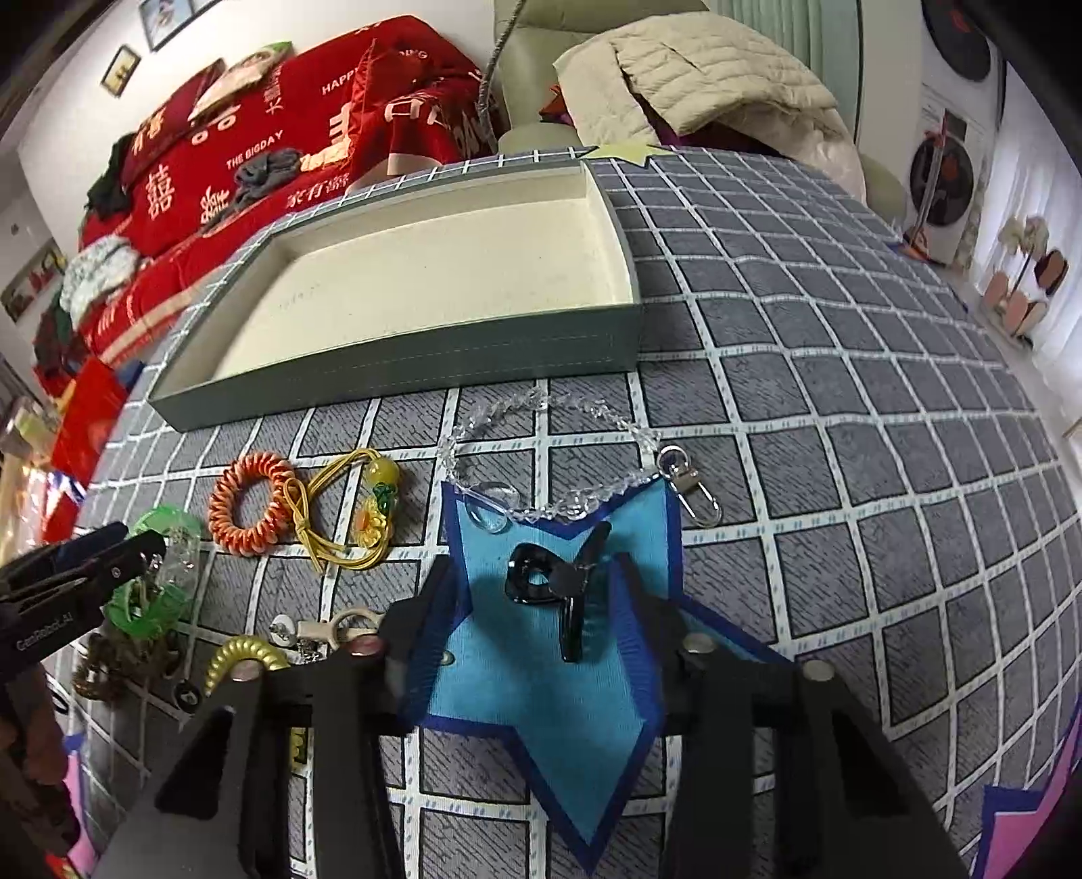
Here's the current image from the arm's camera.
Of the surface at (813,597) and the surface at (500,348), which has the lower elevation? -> surface at (813,597)
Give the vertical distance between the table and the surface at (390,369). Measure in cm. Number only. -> 1.7
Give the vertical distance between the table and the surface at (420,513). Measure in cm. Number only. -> 0.0
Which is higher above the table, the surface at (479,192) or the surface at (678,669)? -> surface at (678,669)
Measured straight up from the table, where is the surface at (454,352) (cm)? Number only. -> 2.1
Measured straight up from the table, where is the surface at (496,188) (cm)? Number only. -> 1.8
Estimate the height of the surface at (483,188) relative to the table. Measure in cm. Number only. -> 2.0
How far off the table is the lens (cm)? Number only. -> 13.0
